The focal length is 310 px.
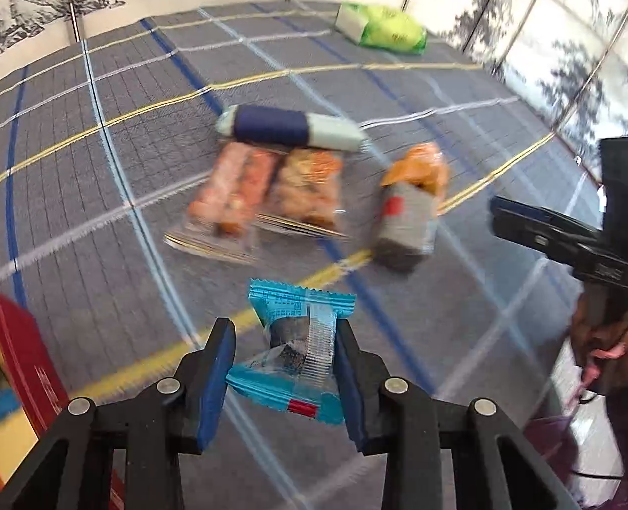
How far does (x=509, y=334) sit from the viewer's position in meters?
0.21

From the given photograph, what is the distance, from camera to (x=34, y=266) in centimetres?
14.7

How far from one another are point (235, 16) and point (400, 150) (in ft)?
1.23

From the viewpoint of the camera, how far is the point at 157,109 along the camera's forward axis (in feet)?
0.78

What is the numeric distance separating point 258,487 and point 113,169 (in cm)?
24.4

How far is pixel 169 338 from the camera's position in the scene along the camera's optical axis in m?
0.16

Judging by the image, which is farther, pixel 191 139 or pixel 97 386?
pixel 191 139

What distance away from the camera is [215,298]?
174 millimetres

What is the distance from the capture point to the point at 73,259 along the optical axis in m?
0.16

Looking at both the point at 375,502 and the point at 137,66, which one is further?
the point at 137,66

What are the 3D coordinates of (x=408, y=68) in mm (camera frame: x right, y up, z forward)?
(154, 287, 398)

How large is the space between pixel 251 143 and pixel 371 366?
7.38 inches

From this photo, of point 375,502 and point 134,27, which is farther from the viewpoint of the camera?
point 134,27

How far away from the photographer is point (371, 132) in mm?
283

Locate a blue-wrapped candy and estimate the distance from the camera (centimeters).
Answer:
(298, 355), 10.1 centimeters

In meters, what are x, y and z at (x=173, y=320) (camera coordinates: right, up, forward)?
(-0.080, -0.038, 0.162)

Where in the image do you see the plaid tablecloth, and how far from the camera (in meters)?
[86,190], 0.184 meters

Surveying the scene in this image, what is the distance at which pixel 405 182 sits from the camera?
222mm

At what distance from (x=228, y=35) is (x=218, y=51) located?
2.31 inches
